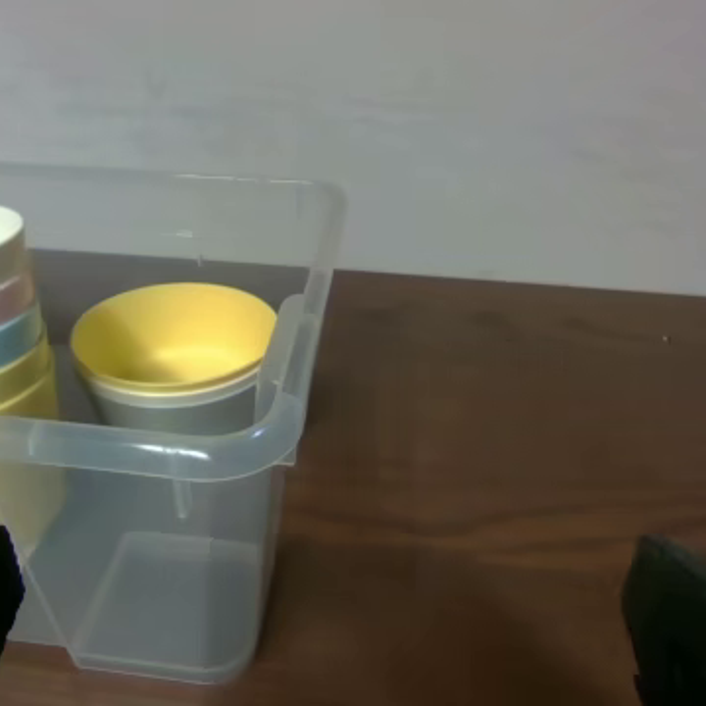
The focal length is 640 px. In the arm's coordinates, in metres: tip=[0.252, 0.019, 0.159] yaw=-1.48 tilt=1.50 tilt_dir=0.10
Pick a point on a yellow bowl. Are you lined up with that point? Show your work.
Yellow bowl: pixel (171, 336)
Spot straight below the gripper: below the image
Gap right in the image ~ -0.093 m
Gap up in the image ~ 0.289 m
Image right, in the arm's axes = (cos(yaw), sin(yaw)) = (cos(-1.48), sin(-1.48)) = (0.091, -0.996)
Image up, in the arm's axes = (-sin(yaw), cos(yaw)) = (0.996, 0.091)
Move = gap right * image right + gap up * image up = -0.093 * (0.091, -0.996) + 0.289 * (0.996, 0.091) = (0.279, 0.119) m
Target = tip + move = (0.252, 0.019) + (0.279, 0.119) = (0.531, 0.138) m
Distance to move = sqrt(0.279**2 + 0.119**2) = 0.303 m
Lined up (within 0.02 m)? 0.303 >= 0.02, so no
